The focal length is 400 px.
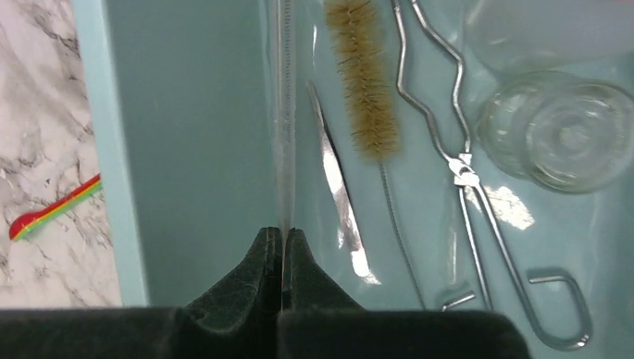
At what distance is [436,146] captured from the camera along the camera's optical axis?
8.82 inches

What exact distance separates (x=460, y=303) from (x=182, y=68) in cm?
20.1

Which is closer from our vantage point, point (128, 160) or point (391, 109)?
point (128, 160)

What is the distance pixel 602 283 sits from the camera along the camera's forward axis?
0.716ft

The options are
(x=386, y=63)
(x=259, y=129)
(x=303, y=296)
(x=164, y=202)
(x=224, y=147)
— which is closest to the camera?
(x=303, y=296)

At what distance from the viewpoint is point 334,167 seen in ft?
0.789

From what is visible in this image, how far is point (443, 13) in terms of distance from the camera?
0.690 feet

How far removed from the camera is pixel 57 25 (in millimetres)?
273

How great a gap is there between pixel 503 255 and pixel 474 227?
0.075 feet

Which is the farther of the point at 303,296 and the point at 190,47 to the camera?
the point at 190,47

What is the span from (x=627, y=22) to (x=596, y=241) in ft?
0.480

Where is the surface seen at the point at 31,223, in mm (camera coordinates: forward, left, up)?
(303, 224, -34)

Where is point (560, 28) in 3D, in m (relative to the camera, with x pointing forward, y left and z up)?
(0.118, -0.070, 0.044)

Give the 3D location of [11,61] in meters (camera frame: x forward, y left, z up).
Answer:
(0.288, 0.228, 0.088)

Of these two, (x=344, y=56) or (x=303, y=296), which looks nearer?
(x=303, y=296)

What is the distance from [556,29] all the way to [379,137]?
11.7 cm

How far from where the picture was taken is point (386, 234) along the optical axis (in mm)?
242

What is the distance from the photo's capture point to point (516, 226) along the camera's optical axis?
22.5 cm

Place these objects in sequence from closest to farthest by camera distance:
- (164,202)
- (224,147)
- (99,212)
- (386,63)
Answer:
(164,202) < (224,147) < (386,63) < (99,212)

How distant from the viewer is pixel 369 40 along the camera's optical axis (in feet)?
0.719

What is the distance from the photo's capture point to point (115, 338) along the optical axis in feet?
0.104

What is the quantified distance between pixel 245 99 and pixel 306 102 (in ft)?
0.195

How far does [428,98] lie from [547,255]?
10.9 cm
